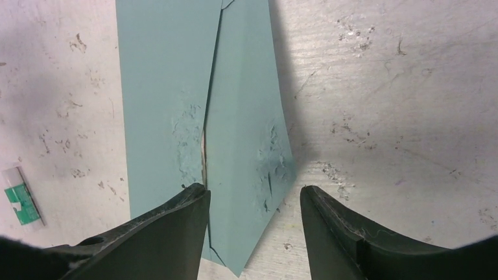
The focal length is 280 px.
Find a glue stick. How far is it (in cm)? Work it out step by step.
Location: (17, 192)
Edges: (7, 169), (34, 230)
Size in pixels = √((34 − 7)² + (230 − 169)²) = 67 px
Physical size ≈ 8.2 cm
Depth = focal length × physical size ÷ size in pixels = 280 × 8.2 ÷ 67 = 34.3 cm
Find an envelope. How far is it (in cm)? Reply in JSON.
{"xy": [207, 135], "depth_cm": 21.8}
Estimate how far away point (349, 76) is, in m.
0.168
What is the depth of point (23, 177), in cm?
34.5
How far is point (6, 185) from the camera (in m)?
0.349
